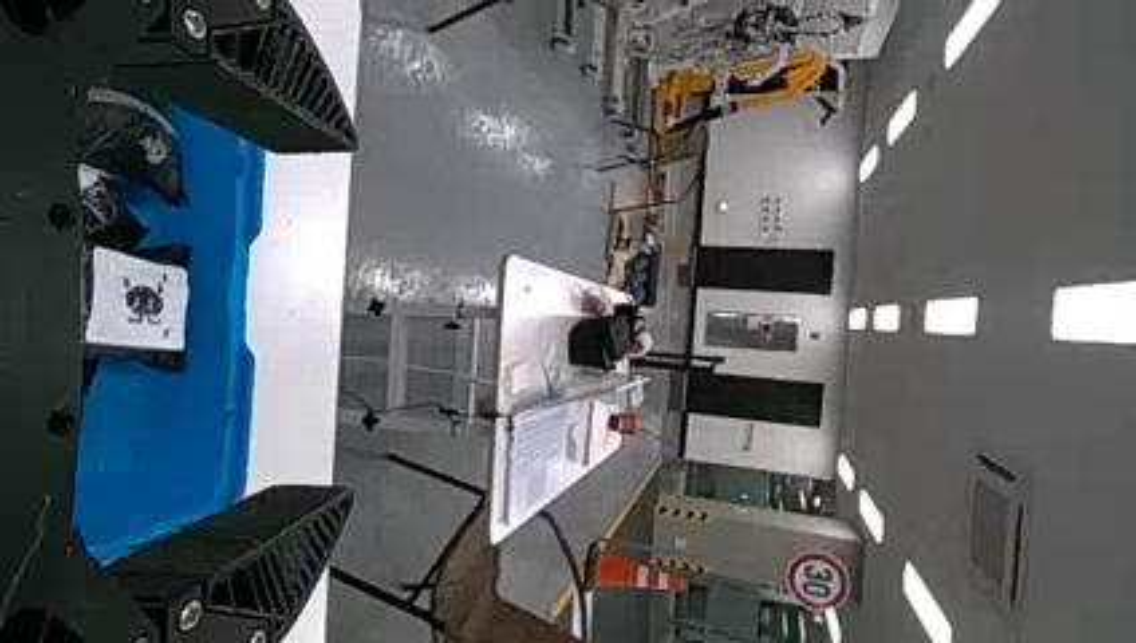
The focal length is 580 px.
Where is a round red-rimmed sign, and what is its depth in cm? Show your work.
Location: (818, 580)
Edges: (786, 581), (850, 581)
Size in the image = 850 - 786 = 64 px
Physical size: about 46.7 cm
Depth = focal length * physical size / size in the image = 580 * 46.7 / 64 = 423.2 cm
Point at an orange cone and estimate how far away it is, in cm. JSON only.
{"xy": [620, 572], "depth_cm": 465.2}
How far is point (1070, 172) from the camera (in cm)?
315.8
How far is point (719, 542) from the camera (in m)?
7.65
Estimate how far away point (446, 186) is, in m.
2.27
